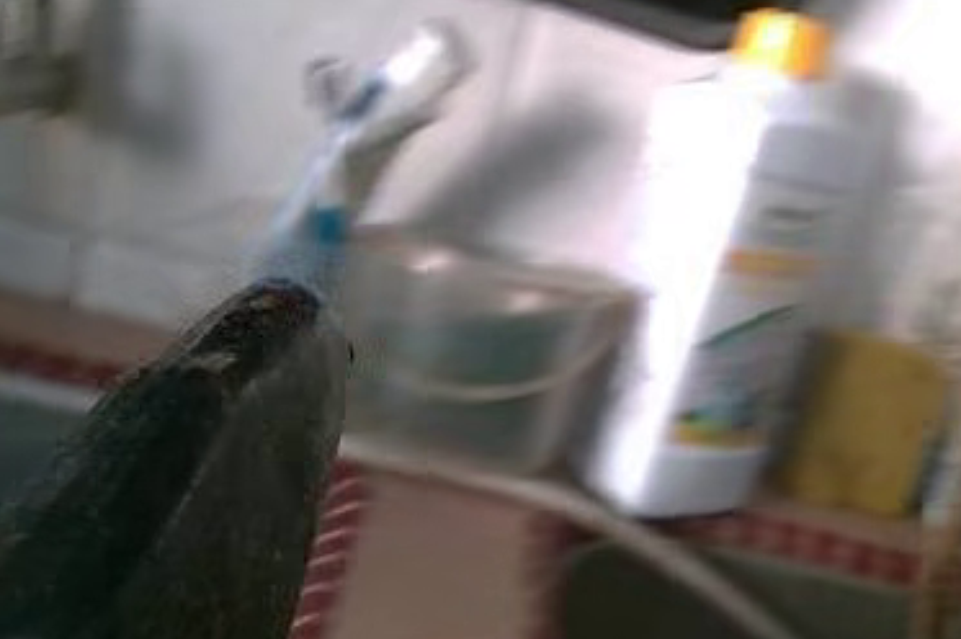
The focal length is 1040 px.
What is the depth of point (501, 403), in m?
0.436
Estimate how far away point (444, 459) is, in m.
0.442
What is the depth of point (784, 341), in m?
0.475
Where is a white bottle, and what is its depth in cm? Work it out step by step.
Position in the image: (751, 161)
Edges: (681, 514), (782, 14)
Apparent span = √((782 − 681)² + (514 − 14)²) = 510 px
Actual span ≈ 22.7 cm
Depth = focal length × actual span / apparent span = 1040 × 22.7 / 510 = 46.3 cm
